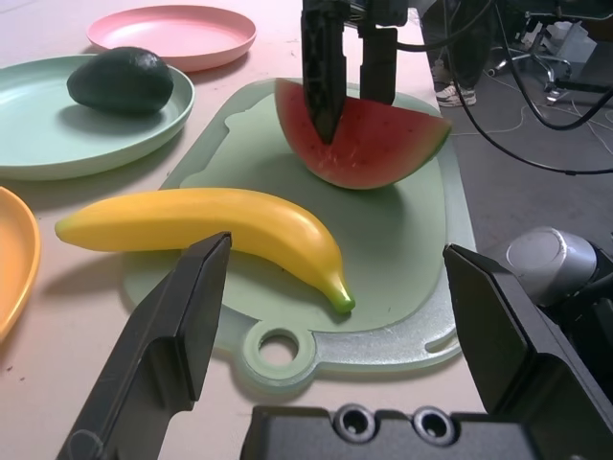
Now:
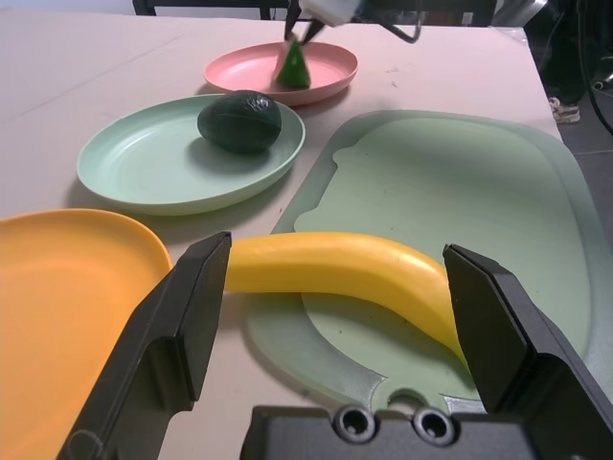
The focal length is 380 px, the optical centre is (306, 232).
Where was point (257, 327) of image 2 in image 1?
[134, 283]
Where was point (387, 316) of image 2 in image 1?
[266, 266]
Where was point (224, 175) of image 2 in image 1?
[105, 136]
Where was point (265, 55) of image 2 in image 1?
[158, 18]
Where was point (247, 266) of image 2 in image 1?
[119, 223]
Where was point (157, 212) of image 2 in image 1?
[23, 176]
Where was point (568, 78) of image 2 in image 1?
[464, 64]
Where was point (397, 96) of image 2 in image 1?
[294, 65]
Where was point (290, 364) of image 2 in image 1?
hidden
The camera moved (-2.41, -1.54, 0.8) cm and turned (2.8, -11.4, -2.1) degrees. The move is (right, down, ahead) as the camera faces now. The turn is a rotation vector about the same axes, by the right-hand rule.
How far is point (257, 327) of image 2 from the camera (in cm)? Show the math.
Same point in image 1: (134, 283)
Lens distortion: small
Corrected for the turn = (134, 283) rotated by (-2.8, 11.4, 2.1) degrees = (216, 293)
Parallax in x = 216 - 257 = -41 px
Pixels from centre = 216 - 306 = -90 px
Depth = (focal length * move right - pixels from centre * move ahead) / parallax = (380 * (-2.41) - (-90) * 0.8) / (-41) = (-915.8 - (-72)) / (-41) = -843.8 / (-41) = 20.6 cm
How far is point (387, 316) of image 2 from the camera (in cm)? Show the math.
Same point in image 1: (266, 266)
Lens distortion: small
Corrected for the turn = (266, 266) rotated by (-2.8, 11.4, 2.1) degrees = (340, 285)
Parallax in x = 340 - 387 = -47 px
Pixels from centre = 340 - 306 = 34 px
Depth = (focal length * move right - pixels from centre * move ahead) / parallax = (380 * (-2.41) - 34 * 0.8) / (-47) = (-915.8 - 27.2) / (-47) = -943 / (-47) = 20.1 cm
